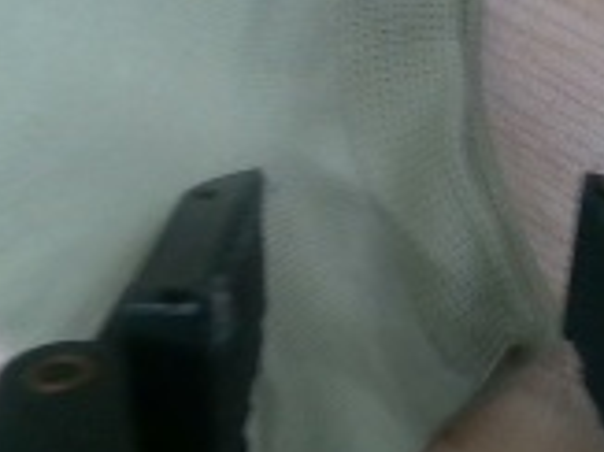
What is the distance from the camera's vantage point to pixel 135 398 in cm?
7.5

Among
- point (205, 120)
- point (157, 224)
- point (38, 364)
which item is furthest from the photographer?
point (205, 120)

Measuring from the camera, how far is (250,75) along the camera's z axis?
13.1 centimetres

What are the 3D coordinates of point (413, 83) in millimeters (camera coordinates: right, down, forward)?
(17, -22, 122)

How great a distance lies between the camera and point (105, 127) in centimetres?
13.3

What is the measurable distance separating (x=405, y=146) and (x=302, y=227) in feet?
0.07

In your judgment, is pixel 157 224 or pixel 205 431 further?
pixel 157 224

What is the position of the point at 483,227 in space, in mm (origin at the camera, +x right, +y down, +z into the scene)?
(27, 0, 120)

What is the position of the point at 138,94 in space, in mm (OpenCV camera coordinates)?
(-27, -22, 134)

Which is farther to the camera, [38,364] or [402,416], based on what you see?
[402,416]

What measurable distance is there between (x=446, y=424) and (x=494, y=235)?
0.03m

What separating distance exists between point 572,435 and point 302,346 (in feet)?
0.15

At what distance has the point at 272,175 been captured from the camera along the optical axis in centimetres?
12.3

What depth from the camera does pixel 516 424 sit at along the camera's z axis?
0.12m

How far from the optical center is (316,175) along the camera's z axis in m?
0.12

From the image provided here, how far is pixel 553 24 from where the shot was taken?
0.13 meters

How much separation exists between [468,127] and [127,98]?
2.20 inches

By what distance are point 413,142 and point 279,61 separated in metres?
0.03

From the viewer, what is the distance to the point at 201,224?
0.290ft

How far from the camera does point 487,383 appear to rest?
125 millimetres

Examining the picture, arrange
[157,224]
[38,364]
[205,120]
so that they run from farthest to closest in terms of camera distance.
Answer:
[205,120]
[157,224]
[38,364]
